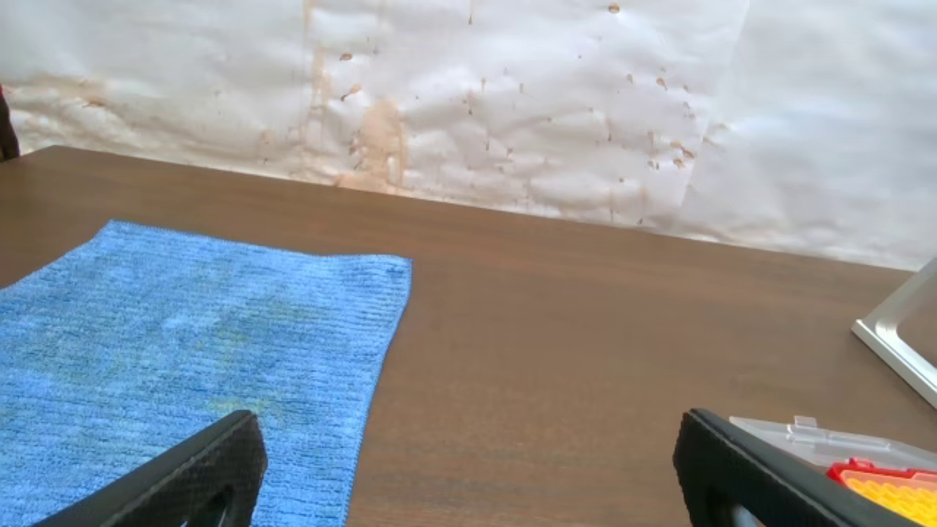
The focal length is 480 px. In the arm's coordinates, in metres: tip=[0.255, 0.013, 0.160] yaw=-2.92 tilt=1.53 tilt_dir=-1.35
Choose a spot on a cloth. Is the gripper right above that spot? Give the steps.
Cloth: pixel (173, 328)
Where the gripper would land: below the picture
Error right in the picture ≈ -0.198 m
Error up in the picture ≈ 0.192 m
Picture right, in the arm's axes = (cos(yaw), sin(yaw)) = (cos(-2.92), sin(-2.92)) = (-0.976, -0.220)
Picture up, in the arm's axes = (-sin(yaw), cos(yaw)) = (0.220, -0.976)
Move = error right × picture right + error up × picture up = -0.198 × (-0.976, -0.220) + 0.192 × (0.220, -0.976) = (0.235, -0.144) m
Target = tip + move = (0.255, 0.013) + (0.235, -0.144) = (0.490, -0.131) m
Length of the move = √(0.235² + (-0.144)²) = 0.276 m
Lined up (within 0.02 m)? 0.276 ≥ 0.02, so no
